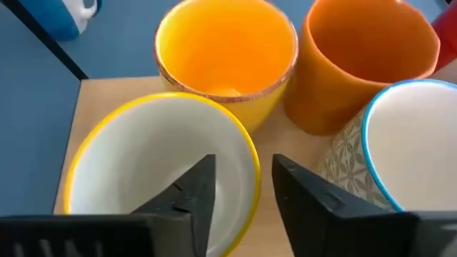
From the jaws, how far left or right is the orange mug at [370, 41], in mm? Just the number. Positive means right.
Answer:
+104
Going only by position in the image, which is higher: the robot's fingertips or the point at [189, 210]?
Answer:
the robot's fingertips
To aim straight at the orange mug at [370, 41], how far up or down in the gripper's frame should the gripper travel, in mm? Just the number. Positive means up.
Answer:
+54
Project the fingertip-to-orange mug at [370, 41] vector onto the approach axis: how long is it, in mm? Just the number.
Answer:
102
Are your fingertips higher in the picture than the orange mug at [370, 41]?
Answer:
no
